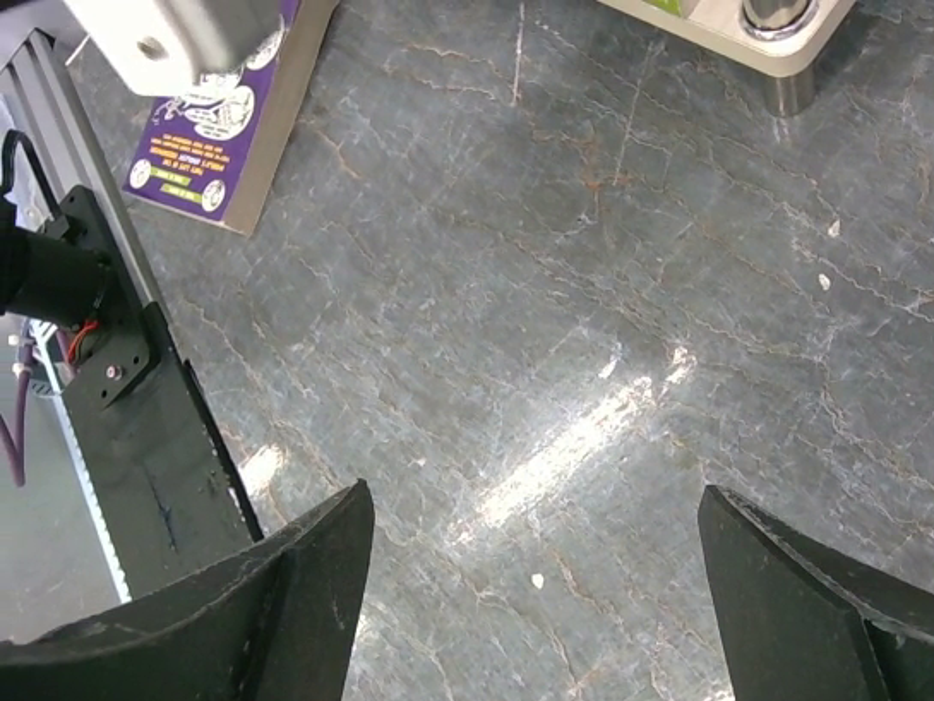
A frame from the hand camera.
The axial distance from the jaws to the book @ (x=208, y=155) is 37 centimetres.
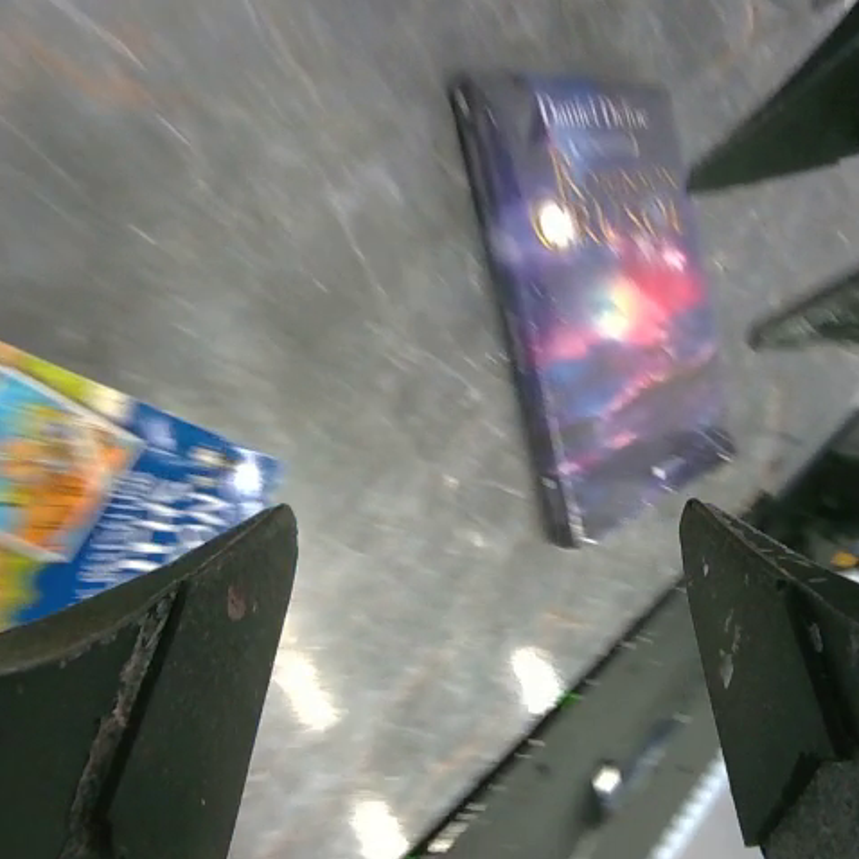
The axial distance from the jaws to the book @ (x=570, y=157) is 23 centimetres.
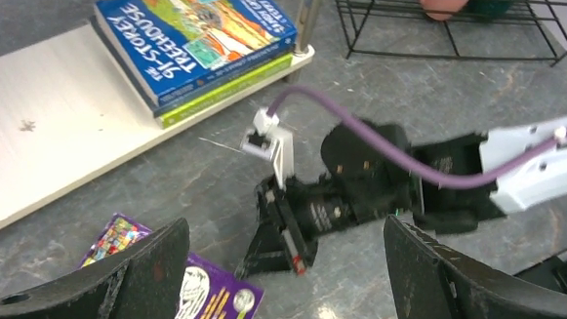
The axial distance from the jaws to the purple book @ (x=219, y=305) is 8 centimetres.
